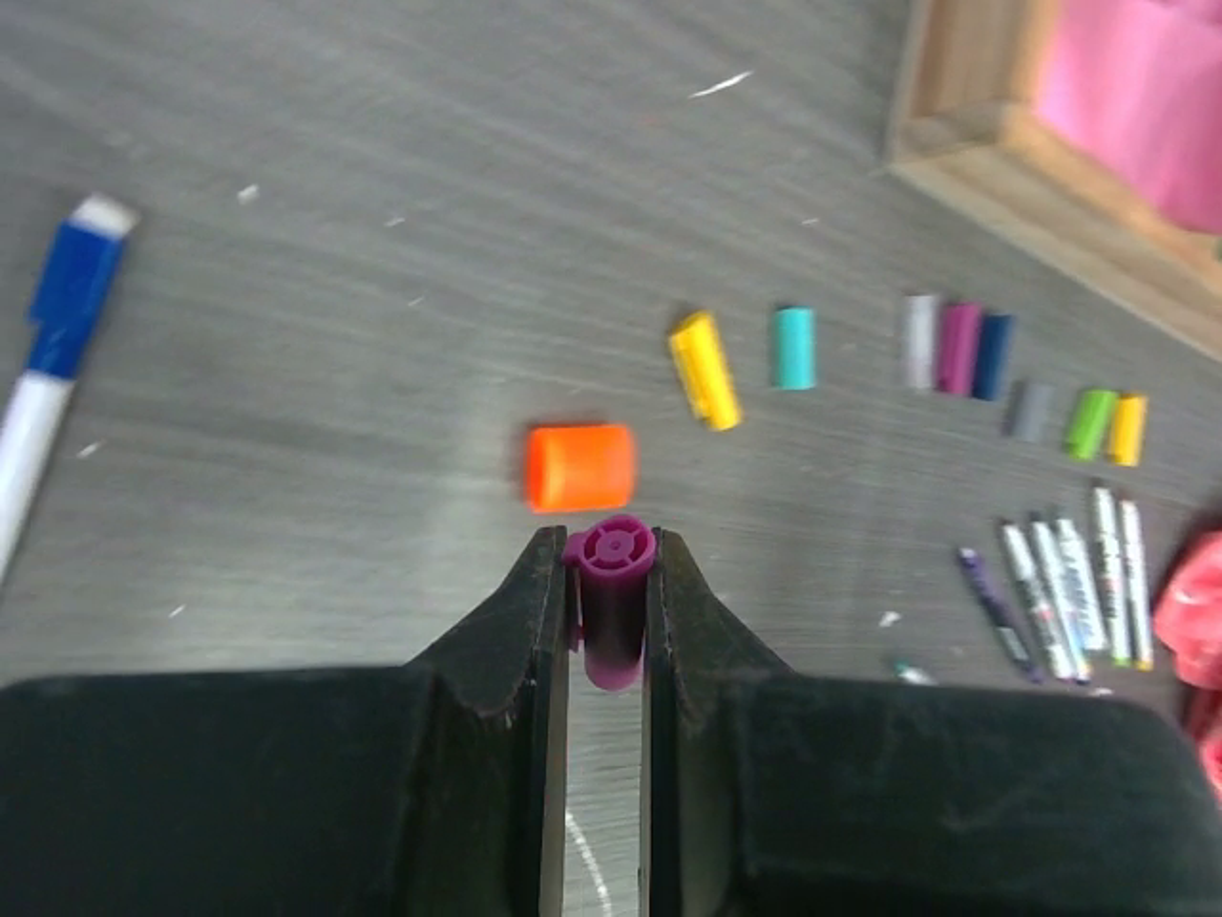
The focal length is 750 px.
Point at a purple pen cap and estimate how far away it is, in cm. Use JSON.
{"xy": [613, 554], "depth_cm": 11.9}
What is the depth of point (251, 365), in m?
0.19
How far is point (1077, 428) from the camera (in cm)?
40.8
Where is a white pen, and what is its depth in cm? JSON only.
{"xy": [1131, 520], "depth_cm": 45.0}
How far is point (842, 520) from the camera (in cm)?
32.0
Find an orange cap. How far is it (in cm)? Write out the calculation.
Location: (579, 467)
Endpoints: (526, 470), (635, 466)
Size in the image = sqrt((635 - 526)^2 + (470 - 466)^2) = 109 px
Actual size: about 3.4 cm
Depth = focal length * actual size / size in the image = 750 * 3.4 / 109 = 23.4 cm
